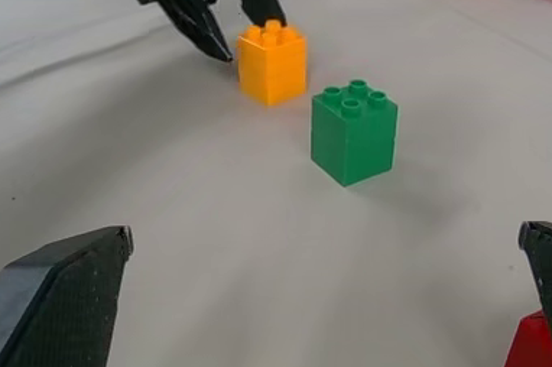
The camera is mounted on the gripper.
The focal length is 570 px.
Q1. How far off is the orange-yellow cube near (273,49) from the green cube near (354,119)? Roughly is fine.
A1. Around 9 centimeters.

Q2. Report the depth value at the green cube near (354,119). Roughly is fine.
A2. 27 centimeters.

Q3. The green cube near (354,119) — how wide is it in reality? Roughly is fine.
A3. 4 centimeters or so.

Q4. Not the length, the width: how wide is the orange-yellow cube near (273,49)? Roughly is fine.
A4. Approximately 4 centimeters.

